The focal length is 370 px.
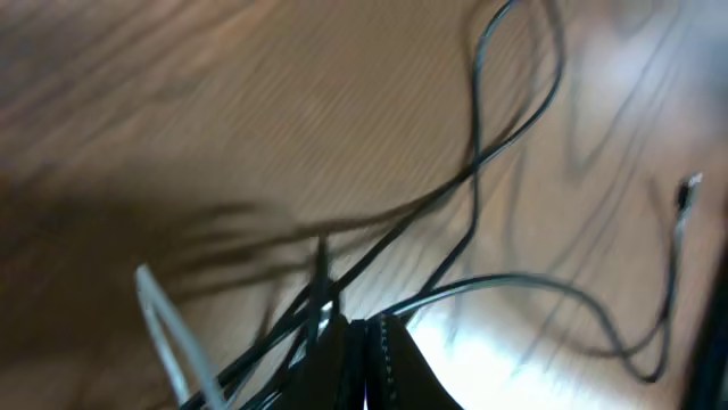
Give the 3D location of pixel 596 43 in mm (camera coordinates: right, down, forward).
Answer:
(185, -130, 295)

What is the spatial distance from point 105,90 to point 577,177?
0.297 metres

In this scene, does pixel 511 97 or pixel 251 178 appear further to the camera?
pixel 511 97

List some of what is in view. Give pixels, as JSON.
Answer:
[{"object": "white cable", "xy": [187, 339]}]

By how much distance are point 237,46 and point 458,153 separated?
0.146 metres

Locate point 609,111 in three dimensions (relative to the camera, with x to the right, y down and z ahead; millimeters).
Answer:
(190, -74, 287)

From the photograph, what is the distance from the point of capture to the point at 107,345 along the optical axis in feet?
0.540

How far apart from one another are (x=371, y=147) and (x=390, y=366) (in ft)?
0.537

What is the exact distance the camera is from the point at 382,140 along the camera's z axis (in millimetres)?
223

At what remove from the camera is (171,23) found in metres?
0.195

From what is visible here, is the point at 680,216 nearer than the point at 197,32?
No

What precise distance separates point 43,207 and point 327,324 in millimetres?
143

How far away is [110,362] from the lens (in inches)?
6.45

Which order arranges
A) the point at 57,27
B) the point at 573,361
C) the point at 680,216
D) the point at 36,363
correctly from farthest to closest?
the point at 680,216, the point at 573,361, the point at 57,27, the point at 36,363

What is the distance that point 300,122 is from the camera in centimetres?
20.9

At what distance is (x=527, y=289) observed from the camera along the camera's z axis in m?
0.238

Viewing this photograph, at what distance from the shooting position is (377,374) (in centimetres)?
7.4

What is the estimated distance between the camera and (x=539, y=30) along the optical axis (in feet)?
0.910
